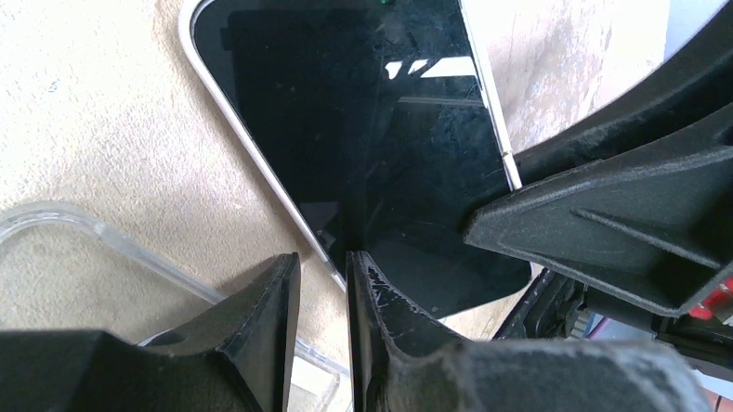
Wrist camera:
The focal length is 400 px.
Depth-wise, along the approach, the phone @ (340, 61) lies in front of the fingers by 0.9 in.
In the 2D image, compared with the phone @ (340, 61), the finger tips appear lower.
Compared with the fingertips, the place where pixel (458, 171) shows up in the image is higher.
